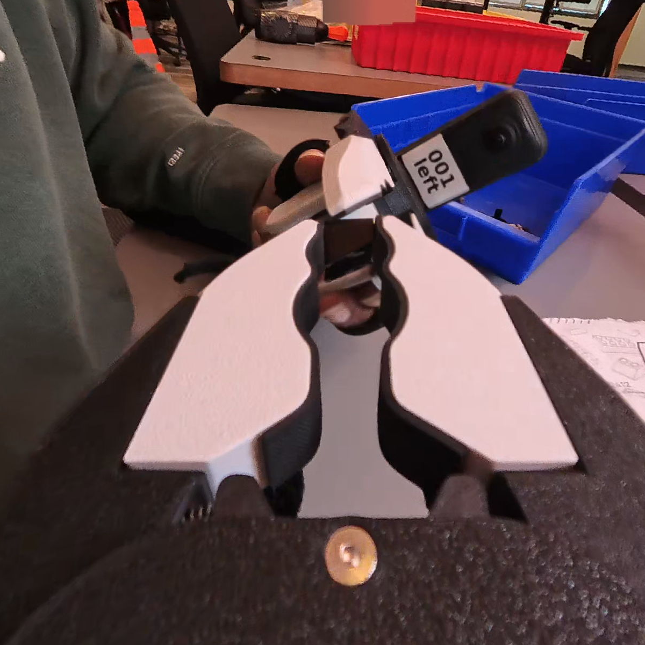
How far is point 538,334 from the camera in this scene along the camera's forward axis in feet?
0.276

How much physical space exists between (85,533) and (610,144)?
0.591 metres

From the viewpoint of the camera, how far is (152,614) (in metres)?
0.052

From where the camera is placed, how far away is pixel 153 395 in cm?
7.8

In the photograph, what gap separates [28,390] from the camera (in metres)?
0.213

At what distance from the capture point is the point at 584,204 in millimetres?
361

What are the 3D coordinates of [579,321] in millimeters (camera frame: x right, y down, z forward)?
(196, -4, 319)

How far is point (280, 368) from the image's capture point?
8.1 centimetres

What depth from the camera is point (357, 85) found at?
67.5 cm

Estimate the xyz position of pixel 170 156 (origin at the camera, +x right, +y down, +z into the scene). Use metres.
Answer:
(-0.122, -0.138, 0.343)

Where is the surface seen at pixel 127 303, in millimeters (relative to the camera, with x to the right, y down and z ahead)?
(-116, -15, 271)

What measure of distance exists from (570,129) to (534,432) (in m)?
0.558

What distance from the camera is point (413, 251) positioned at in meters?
0.108

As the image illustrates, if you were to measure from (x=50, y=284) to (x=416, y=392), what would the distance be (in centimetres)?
21.0

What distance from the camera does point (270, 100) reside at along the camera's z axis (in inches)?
32.75

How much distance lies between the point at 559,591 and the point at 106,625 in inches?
1.87
